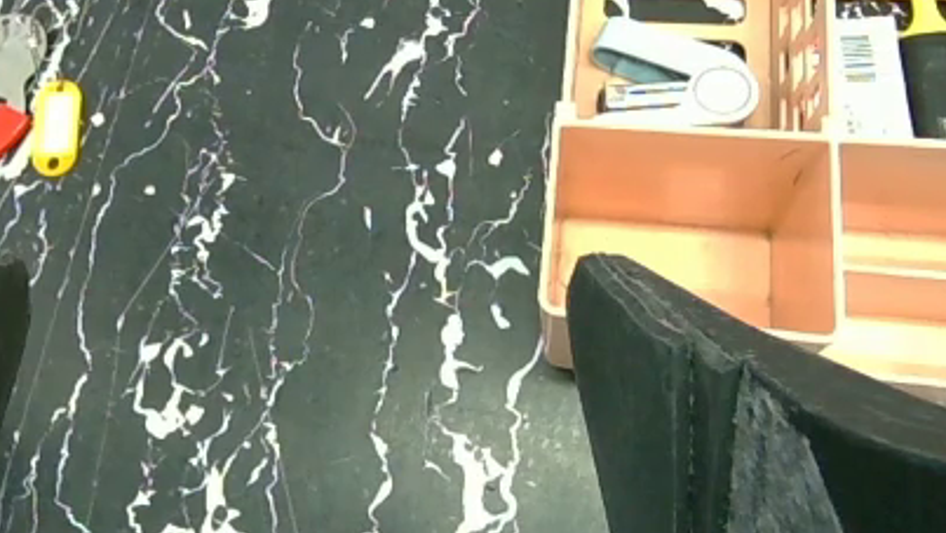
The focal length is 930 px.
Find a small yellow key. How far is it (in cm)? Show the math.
Location: (59, 104)
Endpoints: (53, 175), (59, 81)
Size in pixels = √((59 - 53)² + (175 - 81)²) = 94 px
Actual size ≈ 4.7 cm
Distance from the camera = focal length × actual size / size in pixels = 930 × 4.7 / 94 = 46.5 cm
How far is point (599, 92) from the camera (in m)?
0.375
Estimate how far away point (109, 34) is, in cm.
45.7
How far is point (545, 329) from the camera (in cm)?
33.4
